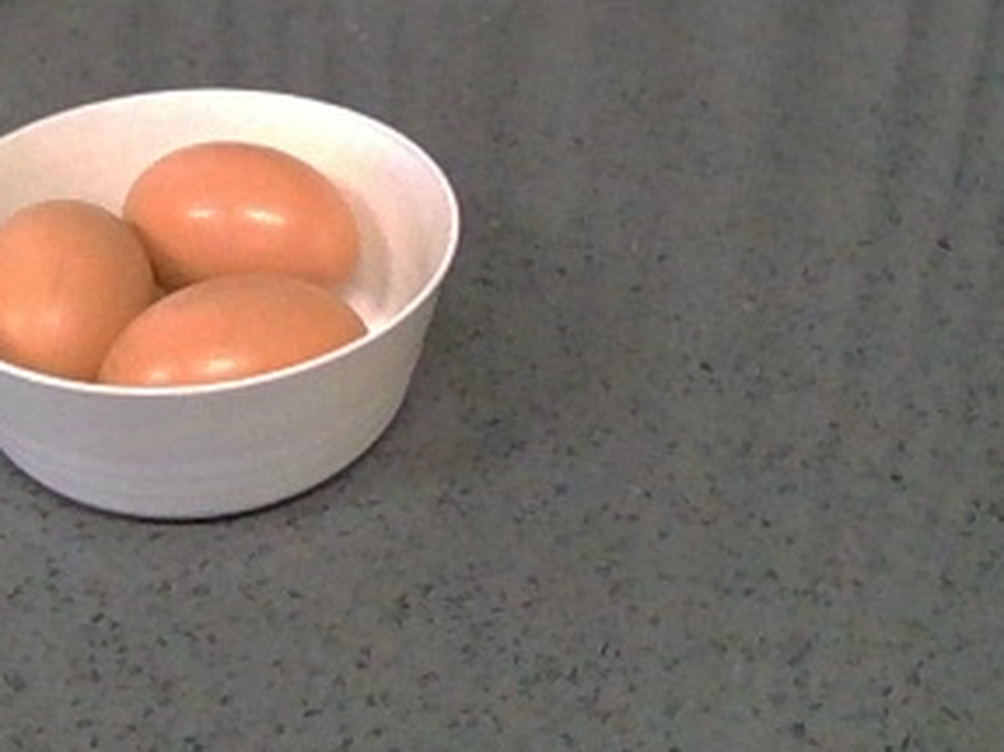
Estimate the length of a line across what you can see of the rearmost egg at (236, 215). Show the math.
Physical size ~ 5.4 cm
Opposite edges: (124, 215), (355, 215)
Size in pixels = 355 - 124 = 231 px
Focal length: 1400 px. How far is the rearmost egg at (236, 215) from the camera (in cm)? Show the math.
Distance from the camera = focal length * physical size / size in pixels = 1400 * 5.4 / 231 = 32.7 cm
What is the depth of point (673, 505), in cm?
29.0
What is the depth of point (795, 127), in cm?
43.0
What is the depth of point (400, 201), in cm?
32.4
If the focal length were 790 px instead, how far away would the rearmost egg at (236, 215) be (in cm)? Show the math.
Distance from the camera = focal length * physical size / size in pixels = 790 * 5.4 / 231 = 18.5 cm
